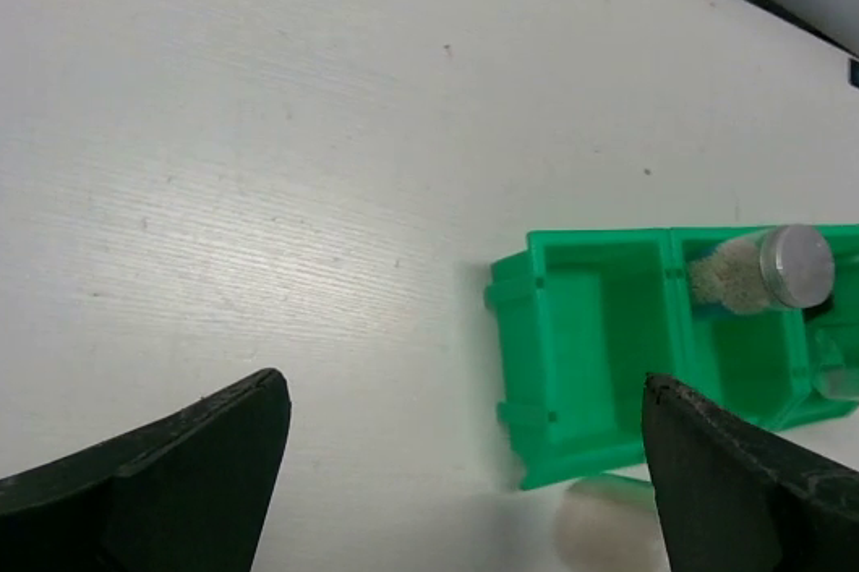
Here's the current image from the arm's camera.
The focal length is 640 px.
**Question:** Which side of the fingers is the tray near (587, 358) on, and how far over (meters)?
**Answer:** Right: 0.087 meters

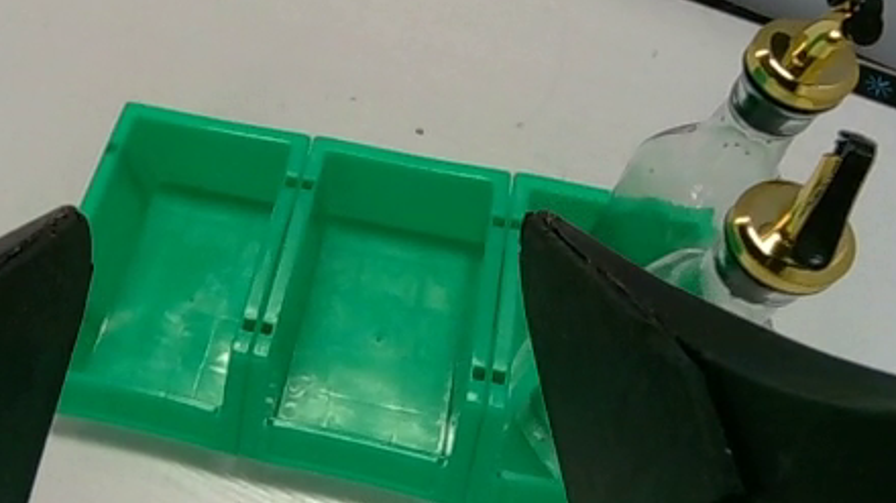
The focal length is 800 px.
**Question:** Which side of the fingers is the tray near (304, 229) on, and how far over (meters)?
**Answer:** Left: 0.014 meters

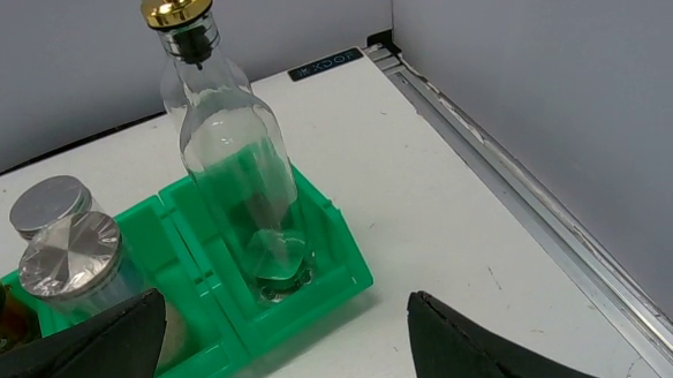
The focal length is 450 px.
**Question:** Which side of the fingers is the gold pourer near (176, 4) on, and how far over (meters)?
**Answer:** Left: 0.055 meters

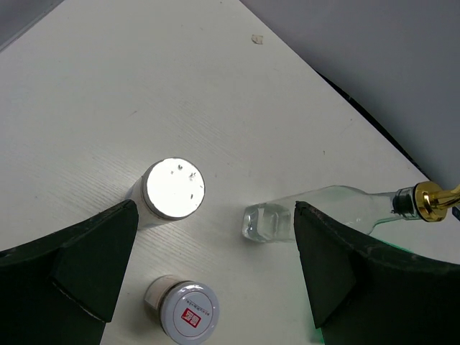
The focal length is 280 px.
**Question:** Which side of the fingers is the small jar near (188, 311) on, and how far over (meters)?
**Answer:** Left: 0.032 meters

